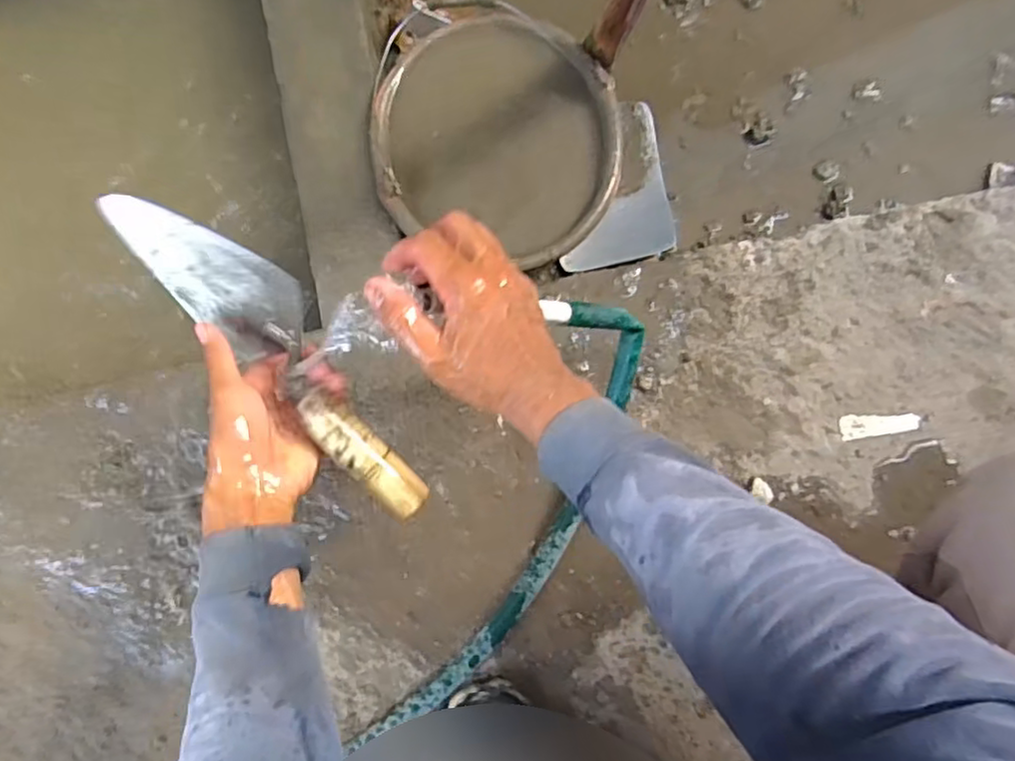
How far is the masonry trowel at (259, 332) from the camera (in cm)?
49.8
